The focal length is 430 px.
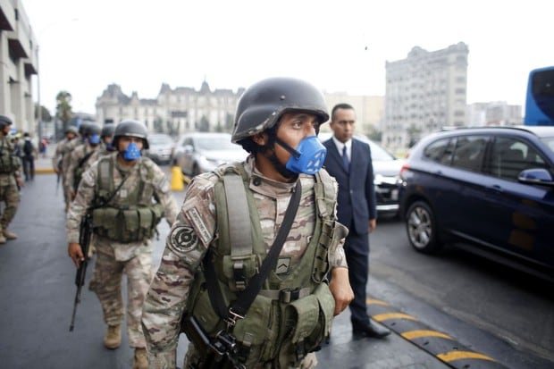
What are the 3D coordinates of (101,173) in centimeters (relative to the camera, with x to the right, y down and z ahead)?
(-143, -9, 354)

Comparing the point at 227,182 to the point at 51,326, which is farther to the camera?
the point at 51,326

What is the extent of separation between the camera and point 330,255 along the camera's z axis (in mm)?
1933

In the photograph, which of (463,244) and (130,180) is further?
(463,244)

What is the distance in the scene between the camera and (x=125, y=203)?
11.8 feet

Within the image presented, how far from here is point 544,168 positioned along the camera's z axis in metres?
4.55

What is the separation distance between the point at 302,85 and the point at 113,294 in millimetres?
2588

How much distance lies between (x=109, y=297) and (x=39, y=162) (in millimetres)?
24994

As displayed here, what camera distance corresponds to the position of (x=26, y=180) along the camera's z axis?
632 inches

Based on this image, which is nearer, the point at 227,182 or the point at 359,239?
the point at 227,182

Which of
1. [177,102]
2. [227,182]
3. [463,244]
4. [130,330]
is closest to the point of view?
[227,182]

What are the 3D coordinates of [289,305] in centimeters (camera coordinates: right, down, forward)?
(5, 47, 168)

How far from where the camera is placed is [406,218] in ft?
21.9

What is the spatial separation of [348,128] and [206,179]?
2.28 meters

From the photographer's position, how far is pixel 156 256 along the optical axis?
609cm

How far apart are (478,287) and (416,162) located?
219 cm

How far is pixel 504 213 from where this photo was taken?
4.79m

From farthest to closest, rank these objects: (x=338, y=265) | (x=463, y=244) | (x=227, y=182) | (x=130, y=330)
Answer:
(x=463, y=244)
(x=130, y=330)
(x=338, y=265)
(x=227, y=182)

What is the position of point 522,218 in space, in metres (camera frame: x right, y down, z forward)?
(2.57, 0.36, 4.55)

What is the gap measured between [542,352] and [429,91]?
6759cm

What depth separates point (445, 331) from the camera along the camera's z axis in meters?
3.88

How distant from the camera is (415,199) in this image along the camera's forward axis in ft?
21.5

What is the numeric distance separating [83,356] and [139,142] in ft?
5.83
